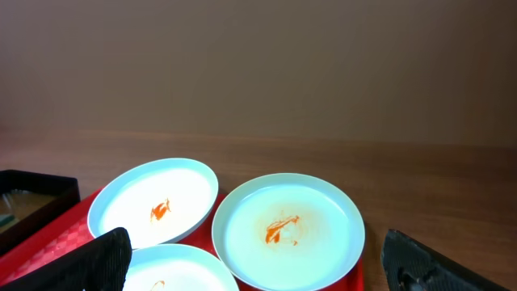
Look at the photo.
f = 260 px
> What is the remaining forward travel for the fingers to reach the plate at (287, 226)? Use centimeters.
19.3
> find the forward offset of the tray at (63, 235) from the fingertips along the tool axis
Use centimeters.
20.0
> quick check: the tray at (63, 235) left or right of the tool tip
left
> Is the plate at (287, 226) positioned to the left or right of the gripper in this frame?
right
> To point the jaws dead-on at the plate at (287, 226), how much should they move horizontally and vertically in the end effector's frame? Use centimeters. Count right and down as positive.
[4.0, 16.6]
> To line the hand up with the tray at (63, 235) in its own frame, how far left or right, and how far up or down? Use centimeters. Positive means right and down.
[-26.7, 19.2]
